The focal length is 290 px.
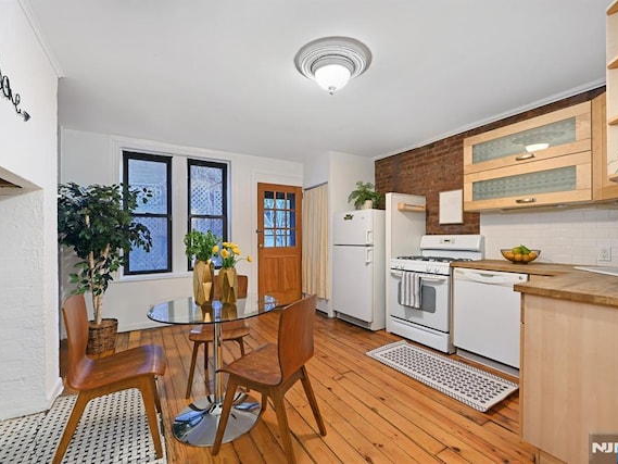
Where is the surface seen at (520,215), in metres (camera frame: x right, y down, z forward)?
(2.15, -0.17, 2.98)

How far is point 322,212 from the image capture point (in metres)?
4.49

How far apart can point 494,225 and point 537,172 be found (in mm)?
770

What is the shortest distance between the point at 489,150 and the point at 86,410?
13.0ft

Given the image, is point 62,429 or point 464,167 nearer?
point 62,429

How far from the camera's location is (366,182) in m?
4.68

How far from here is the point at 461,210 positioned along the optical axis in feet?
11.3

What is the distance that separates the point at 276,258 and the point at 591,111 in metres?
3.91

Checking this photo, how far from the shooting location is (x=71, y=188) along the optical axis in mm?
2958

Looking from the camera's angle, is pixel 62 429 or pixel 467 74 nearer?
pixel 62 429

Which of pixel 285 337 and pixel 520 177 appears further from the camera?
pixel 520 177

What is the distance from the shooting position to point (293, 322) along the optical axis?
1480mm

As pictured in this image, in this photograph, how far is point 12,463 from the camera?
1539 mm

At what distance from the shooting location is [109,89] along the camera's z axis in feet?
8.23

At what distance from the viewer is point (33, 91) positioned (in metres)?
1.81

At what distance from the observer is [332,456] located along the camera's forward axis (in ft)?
5.23

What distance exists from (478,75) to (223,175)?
135 inches

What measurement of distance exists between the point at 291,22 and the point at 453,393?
8.95 ft

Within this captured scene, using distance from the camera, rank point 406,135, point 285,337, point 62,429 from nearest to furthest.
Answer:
point 285,337
point 62,429
point 406,135

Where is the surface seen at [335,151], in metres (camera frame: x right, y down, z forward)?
(0.39, -1.19, 4.35)

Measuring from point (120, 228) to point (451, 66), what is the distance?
3391 mm

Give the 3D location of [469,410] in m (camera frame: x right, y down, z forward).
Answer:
(1.09, 1.21, 2.00)

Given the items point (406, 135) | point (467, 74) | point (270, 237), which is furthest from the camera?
point (270, 237)
